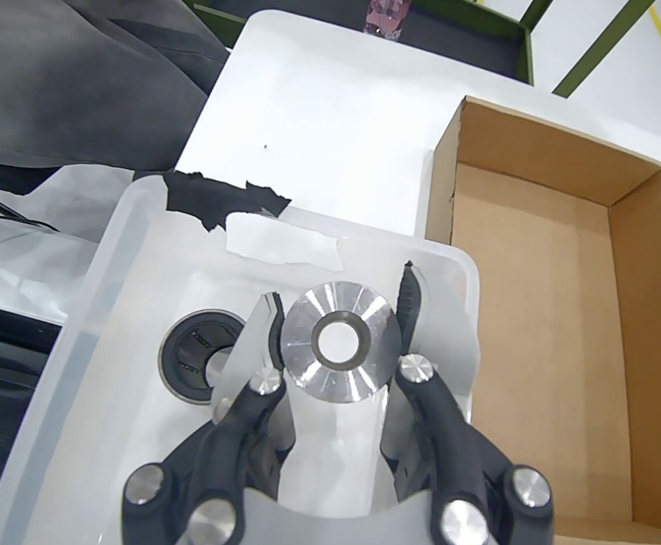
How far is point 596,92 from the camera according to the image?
1471mm

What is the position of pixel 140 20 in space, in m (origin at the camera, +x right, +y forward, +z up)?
(-0.234, 0.423, 0.309)

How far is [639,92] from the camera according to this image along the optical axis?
1.55 meters

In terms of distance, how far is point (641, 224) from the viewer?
0.979 feet

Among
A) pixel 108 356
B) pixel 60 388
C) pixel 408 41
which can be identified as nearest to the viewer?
pixel 60 388

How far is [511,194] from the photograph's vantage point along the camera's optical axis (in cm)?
33.5

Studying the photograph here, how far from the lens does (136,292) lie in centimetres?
25.8

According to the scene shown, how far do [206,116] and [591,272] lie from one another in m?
0.41

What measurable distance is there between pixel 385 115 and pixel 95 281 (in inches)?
12.34

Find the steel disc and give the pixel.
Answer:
(341, 343)

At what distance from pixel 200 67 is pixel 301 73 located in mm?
145

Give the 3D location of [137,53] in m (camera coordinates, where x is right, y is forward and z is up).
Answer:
(-0.220, 0.395, 0.249)

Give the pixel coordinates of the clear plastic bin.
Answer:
(55, 372)

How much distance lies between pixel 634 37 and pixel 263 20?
2592mm

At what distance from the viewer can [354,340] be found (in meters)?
0.11

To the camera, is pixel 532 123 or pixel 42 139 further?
pixel 42 139

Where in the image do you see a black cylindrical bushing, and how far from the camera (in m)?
(197, 357), 0.189 m

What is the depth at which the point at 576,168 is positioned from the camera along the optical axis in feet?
1.03

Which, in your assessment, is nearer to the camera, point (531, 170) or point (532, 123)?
point (532, 123)

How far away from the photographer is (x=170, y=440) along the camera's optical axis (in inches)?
8.88
